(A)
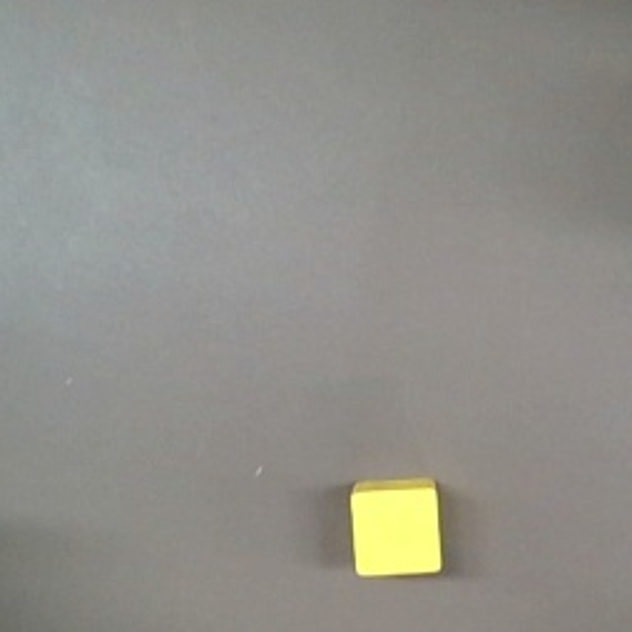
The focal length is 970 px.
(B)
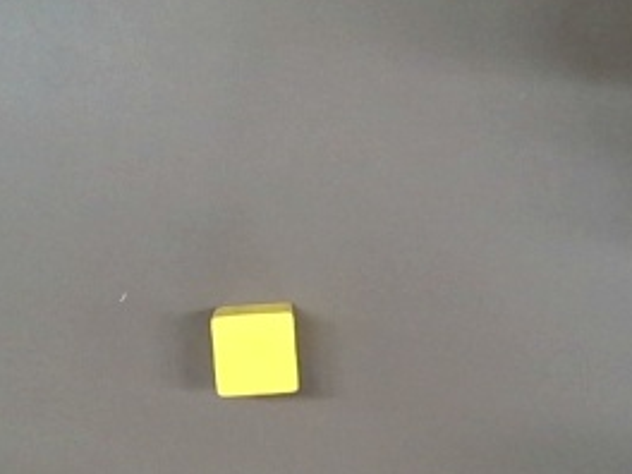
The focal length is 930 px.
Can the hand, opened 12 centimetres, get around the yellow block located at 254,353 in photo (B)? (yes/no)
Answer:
Yes
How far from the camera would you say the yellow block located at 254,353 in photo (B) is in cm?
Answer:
56
